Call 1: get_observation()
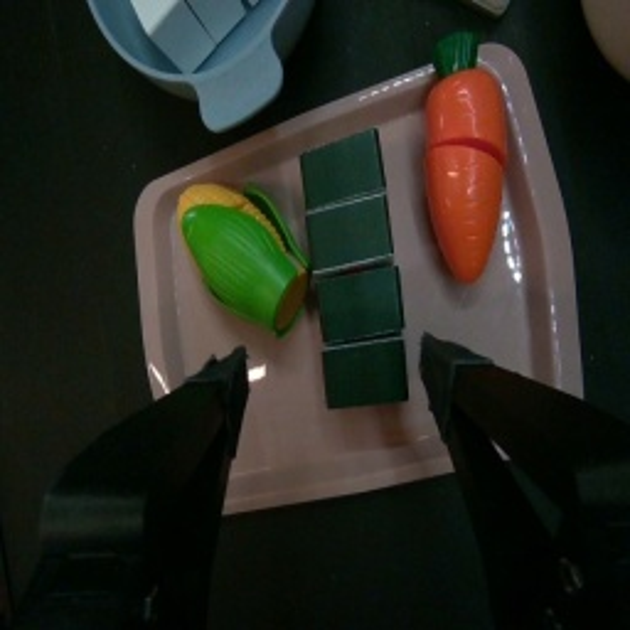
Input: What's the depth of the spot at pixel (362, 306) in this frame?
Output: roughly 6.9 in
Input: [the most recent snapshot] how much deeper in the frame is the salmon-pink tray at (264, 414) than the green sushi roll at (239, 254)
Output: roughly 1.5 in
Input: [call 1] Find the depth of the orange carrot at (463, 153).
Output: roughly 6.6 in
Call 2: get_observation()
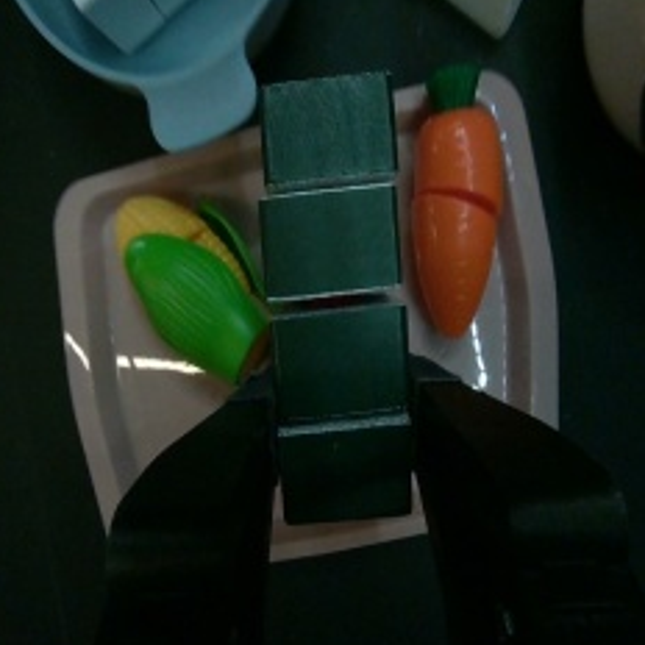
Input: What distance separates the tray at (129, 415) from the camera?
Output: roughly 8.4 in
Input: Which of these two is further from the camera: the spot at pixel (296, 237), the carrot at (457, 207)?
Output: the carrot at (457, 207)
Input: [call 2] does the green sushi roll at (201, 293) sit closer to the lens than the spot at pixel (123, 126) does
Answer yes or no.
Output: yes
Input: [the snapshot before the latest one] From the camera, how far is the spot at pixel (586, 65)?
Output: roughly 7.5 in
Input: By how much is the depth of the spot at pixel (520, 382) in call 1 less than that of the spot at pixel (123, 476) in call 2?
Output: 4.2 in
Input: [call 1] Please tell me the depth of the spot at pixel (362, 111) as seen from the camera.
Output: roughly 8.0 in
